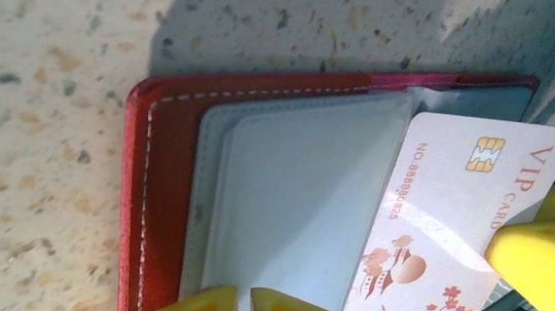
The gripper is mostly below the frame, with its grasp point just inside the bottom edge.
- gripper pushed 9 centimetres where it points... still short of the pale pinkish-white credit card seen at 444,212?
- No
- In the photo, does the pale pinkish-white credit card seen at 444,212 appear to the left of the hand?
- No
